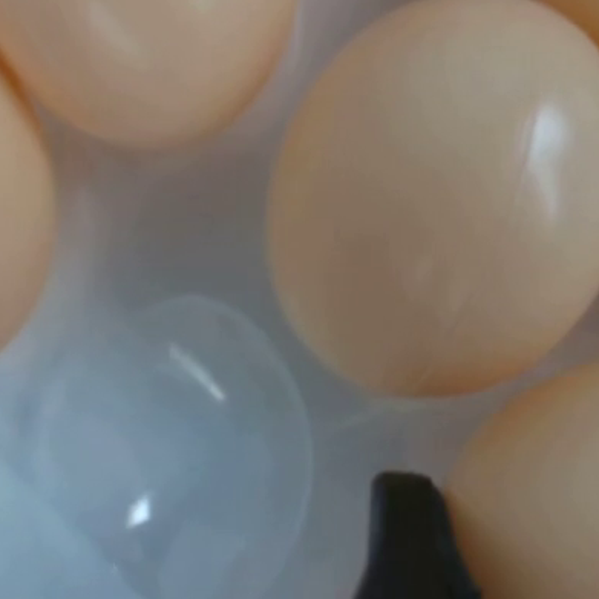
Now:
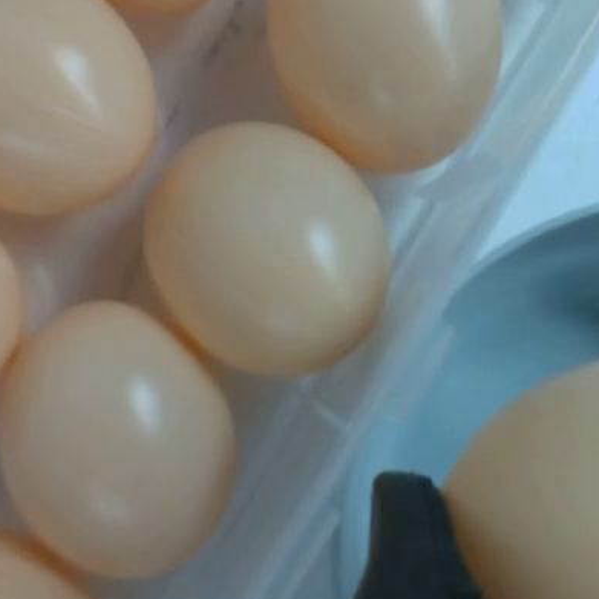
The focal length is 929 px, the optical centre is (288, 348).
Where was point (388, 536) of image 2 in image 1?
on the gripper
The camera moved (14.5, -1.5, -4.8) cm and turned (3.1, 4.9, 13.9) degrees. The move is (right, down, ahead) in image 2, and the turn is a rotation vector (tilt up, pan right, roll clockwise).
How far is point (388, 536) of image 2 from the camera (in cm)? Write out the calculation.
Same point in image 1: it moves with the camera, so can't triangulate
Depth: about 9.7 cm
